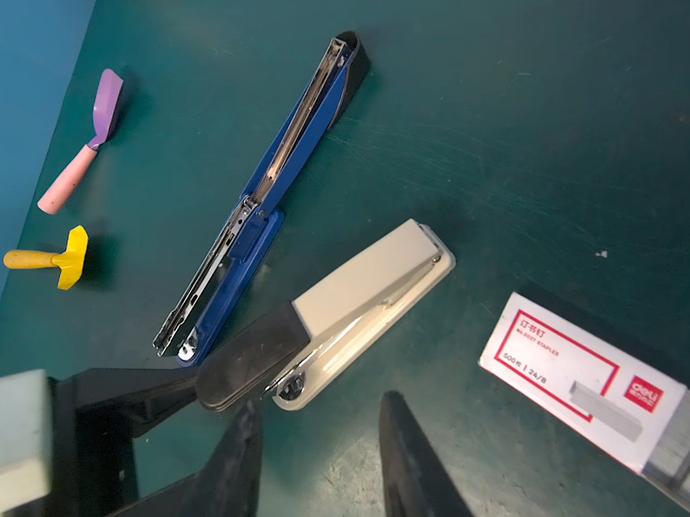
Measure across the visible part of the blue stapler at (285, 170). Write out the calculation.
Physical size: about 26.8 cm
Endpoints: (176, 353), (360, 45)
Apparent size = sqrt((360 - 176)^2 + (353 - 45)^2) = 359 px
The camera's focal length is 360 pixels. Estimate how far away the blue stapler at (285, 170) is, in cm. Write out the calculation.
Distance = focal length * physical size / apparent size = 360 * 26.8 / 359 = 26.9 cm
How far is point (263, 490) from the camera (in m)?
0.246
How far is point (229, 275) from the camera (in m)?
0.291
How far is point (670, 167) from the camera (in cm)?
17.0
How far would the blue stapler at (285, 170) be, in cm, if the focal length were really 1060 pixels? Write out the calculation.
Distance = focal length * physical size / apparent size = 1060 * 26.8 / 359 = 79.1 cm
